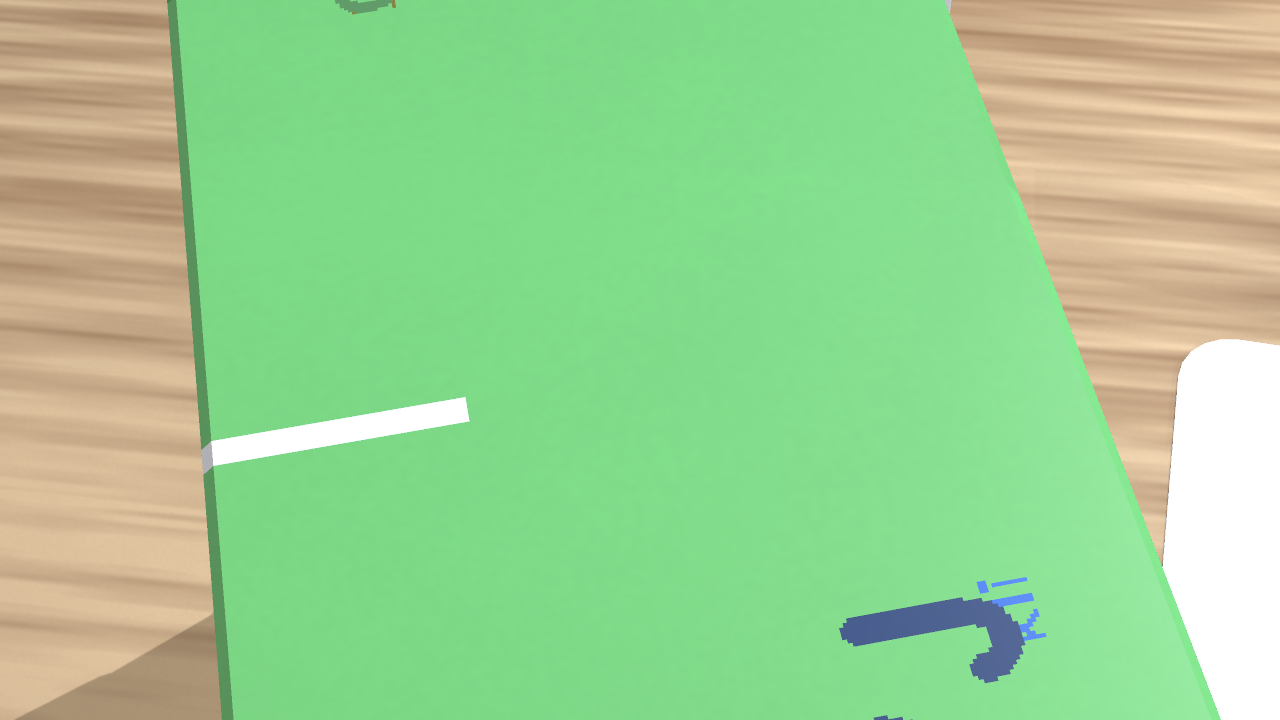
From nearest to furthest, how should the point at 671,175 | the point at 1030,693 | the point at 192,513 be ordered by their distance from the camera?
the point at 1030,693
the point at 671,175
the point at 192,513

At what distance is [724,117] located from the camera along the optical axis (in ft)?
0.479

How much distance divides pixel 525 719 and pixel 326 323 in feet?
0.104

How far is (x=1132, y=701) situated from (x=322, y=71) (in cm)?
7.2

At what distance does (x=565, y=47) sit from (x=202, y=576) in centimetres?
31.5

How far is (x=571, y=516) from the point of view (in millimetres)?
127

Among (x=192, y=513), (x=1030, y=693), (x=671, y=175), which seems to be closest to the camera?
(x=1030, y=693)

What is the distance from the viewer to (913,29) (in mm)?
150

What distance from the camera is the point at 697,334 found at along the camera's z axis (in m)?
0.135

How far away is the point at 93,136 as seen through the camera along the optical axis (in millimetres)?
519

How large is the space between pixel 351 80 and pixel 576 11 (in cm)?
1.7

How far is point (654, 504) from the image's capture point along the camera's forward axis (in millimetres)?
128

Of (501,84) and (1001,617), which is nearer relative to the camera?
(1001,617)

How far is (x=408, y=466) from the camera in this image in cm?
13.0

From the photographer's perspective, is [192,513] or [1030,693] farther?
[192,513]

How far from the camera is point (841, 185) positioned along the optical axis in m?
0.142

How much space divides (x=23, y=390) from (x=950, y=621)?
38.6 cm

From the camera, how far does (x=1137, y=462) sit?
0.453m

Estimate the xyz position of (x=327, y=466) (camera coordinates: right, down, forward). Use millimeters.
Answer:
(-19, 7, 130)

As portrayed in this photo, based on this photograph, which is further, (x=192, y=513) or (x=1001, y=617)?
(x=192, y=513)

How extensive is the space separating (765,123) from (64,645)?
1.072 ft

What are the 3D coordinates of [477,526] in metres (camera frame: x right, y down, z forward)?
(-0.010, 0.010, 0.127)

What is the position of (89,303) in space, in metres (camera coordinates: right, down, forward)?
(-0.129, -0.013, 0.489)
